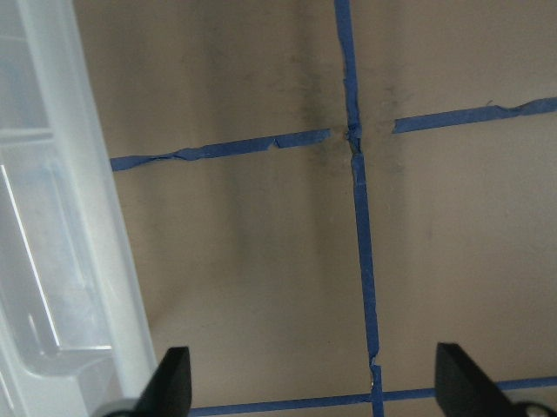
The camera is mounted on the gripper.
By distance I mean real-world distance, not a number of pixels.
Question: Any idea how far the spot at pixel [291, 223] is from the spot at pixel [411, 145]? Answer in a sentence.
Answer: The distance of the spot at pixel [291, 223] from the spot at pixel [411, 145] is about 4.2in.

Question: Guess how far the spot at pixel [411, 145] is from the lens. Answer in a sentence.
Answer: The range from the camera to the spot at pixel [411, 145] is 11.5in.

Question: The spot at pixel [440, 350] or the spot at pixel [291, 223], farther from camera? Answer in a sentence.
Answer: Between the spot at pixel [440, 350] and the spot at pixel [291, 223], the greater distance from the camera belongs to the spot at pixel [291, 223].

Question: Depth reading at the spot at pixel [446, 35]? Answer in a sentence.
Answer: From the lens, the spot at pixel [446, 35] is about 10.6in away.

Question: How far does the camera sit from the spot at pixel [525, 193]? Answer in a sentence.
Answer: The estimated depth of the spot at pixel [525, 193] from the camera is 11.8in.

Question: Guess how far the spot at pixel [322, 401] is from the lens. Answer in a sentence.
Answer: From the viewpoint of this photo, the spot at pixel [322, 401] is 14.4in away.

